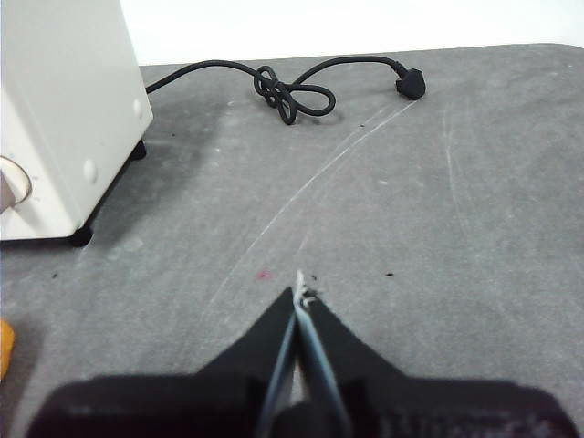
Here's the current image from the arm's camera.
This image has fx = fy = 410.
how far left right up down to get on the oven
Left 6.4 in and up 1.3 in

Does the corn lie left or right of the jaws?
Left

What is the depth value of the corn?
Roughly 9.2 in

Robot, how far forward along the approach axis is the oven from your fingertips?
Roughly 7.0 in

